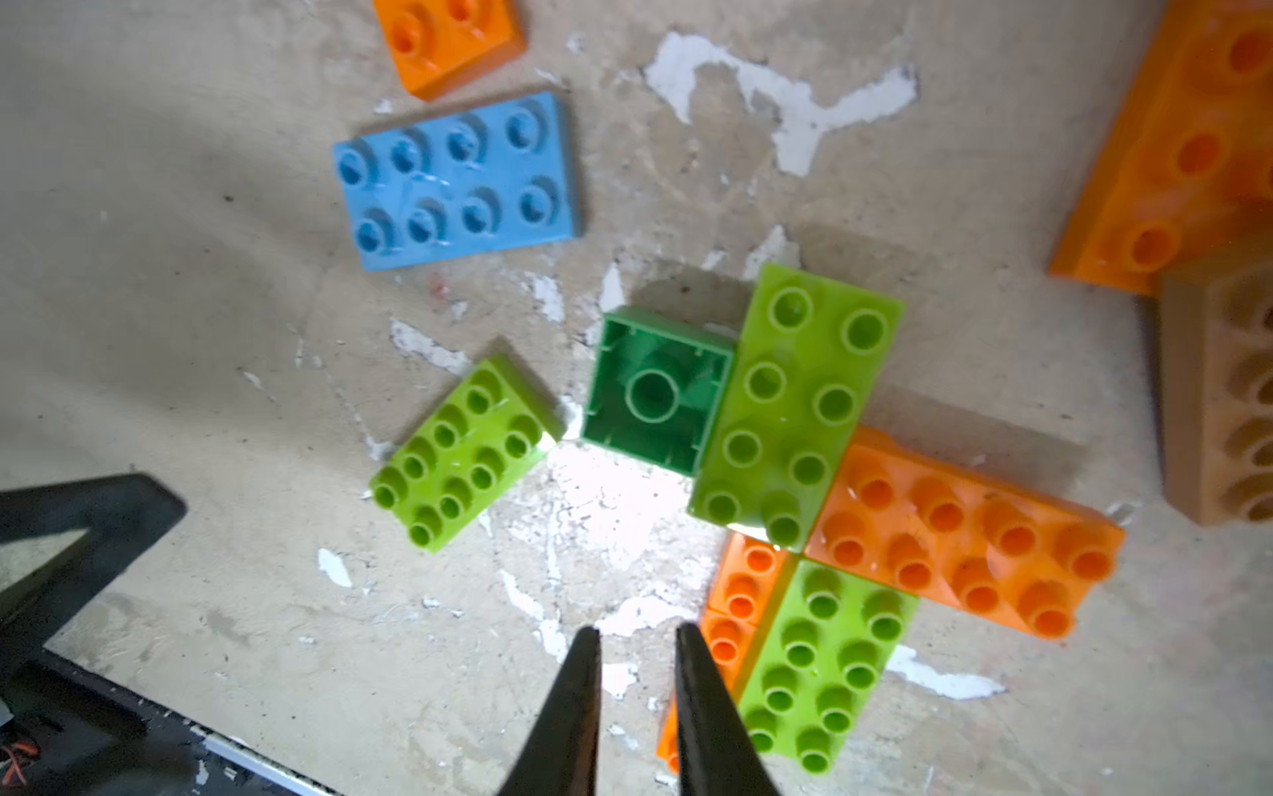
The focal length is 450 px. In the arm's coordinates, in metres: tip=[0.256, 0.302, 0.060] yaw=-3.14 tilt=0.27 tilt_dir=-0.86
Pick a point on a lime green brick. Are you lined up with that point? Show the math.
Lime green brick: pixel (492, 429)
Spot straight below the gripper: (665, 523)
Error right in the picture ≈ -0.051 m
Error up in the picture ≈ 0.030 m
Picture right, in the arm's axes = (cos(yaw), sin(yaw)) = (cos(-3.14), sin(-3.14)) = (-1.000, -0.002)
Picture up, in the arm's axes = (-sin(yaw), cos(yaw)) = (0.002, -1.000)
Move = error right * picture right + error up * picture up = -0.051 * (-1.000, -0.002) + 0.030 * (0.002, -1.000) = (0.051, -0.030) m
Goal = tip + move = (0.256, 0.302) + (0.051, -0.030) = (0.307, 0.272) m
Distance to move = sqrt(0.051^2 + (-0.030)^2) = 0.059 m
Lined up (within 0.02 m)? 0.059 >= 0.02, so no
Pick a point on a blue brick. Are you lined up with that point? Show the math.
Blue brick: pixel (457, 186)
Spot straight below the gripper: (665, 523)
Error right in the picture ≈ -0.054 m
Error up in the picture ≈ 0.092 m
Picture right, in the arm's axes = (cos(yaw), sin(yaw)) = (cos(-3.14), sin(-3.14)) = (-1.000, -0.002)
Picture up, in the arm's axes = (-sin(yaw), cos(yaw)) = (0.002, -1.000)
Move = error right * picture right + error up * picture up = -0.054 * (-1.000, -0.002) + 0.092 * (0.002, -1.000) = (0.054, -0.092) m
Goal = tip + move = (0.256, 0.302) + (0.054, -0.092) = (0.310, 0.210) m
Distance to move = sqrt(0.054^2 + (-0.092)^2) = 0.107 m
Lined up (within 0.02 m)? 0.107 >= 0.02, so no
